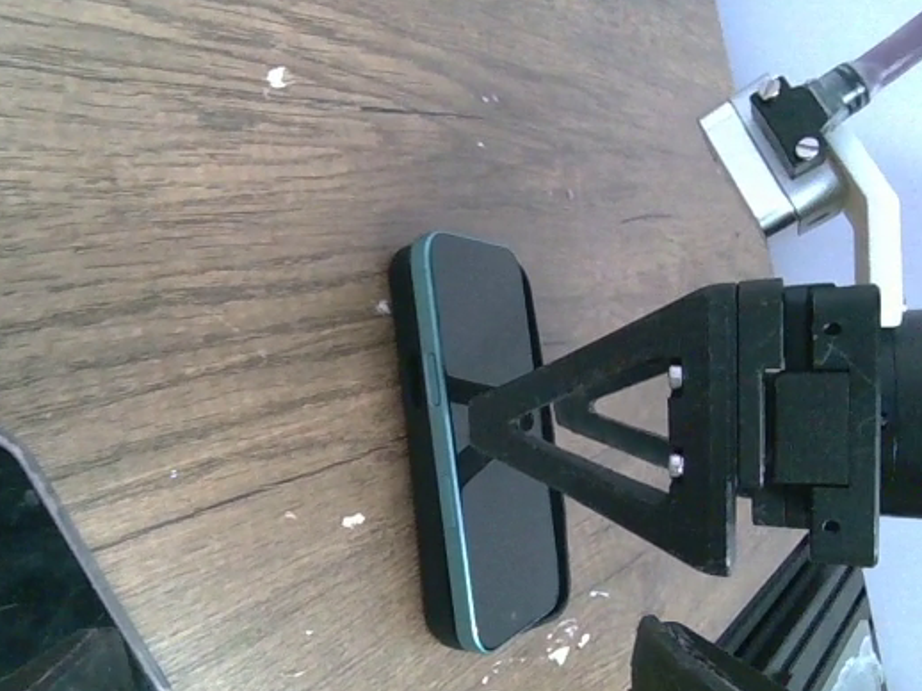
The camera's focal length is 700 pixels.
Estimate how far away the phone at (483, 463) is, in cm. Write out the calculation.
Physical span ≈ 14.8 cm
Edges: (460, 238), (503, 643)
Apparent span = √((503 - 460)² + (643 - 238)²) = 407 px
Distance = focal length × physical span / apparent span = 700 × 14.8 / 407 = 25.5 cm
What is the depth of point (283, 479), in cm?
21.8
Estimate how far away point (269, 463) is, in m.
0.21
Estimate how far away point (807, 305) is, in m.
0.16
